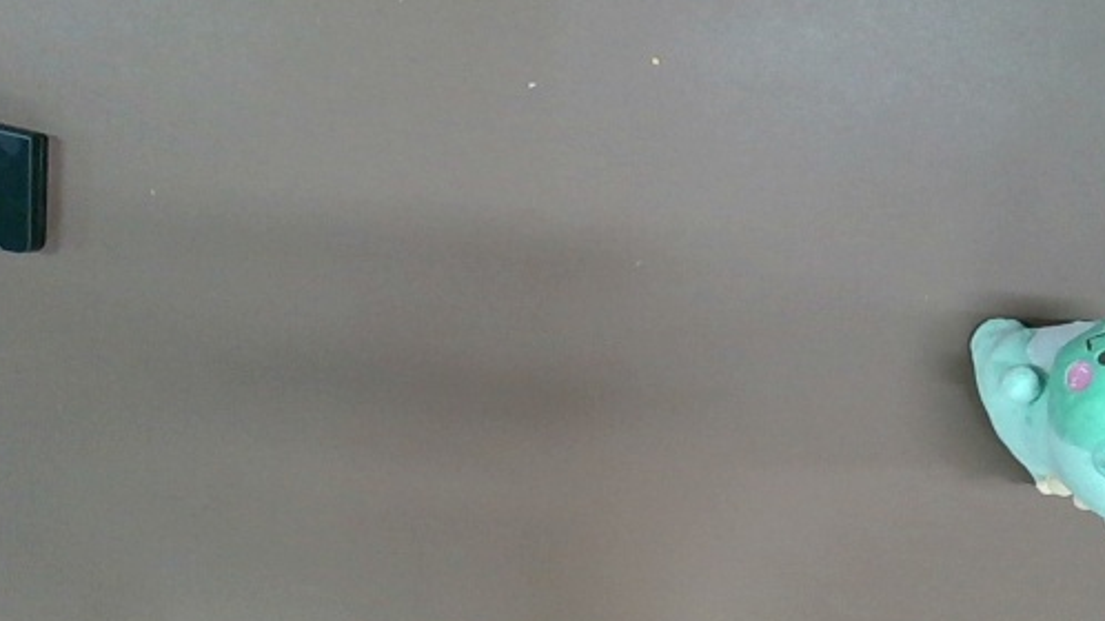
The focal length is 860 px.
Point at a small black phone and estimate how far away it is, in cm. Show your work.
Pixel: (5, 156)
Edges: (3, 249), (6, 127)
Span in the image = sqrt((6 - 3)^2 + (249 - 127)^2) = 122 px
Physical span: about 8.3 cm
Distance from the camera = focal length * physical span / span in the image = 860 * 8.3 / 122 = 58.5 cm
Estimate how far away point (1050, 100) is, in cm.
56.5
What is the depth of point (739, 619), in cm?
68.0
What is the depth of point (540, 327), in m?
0.615
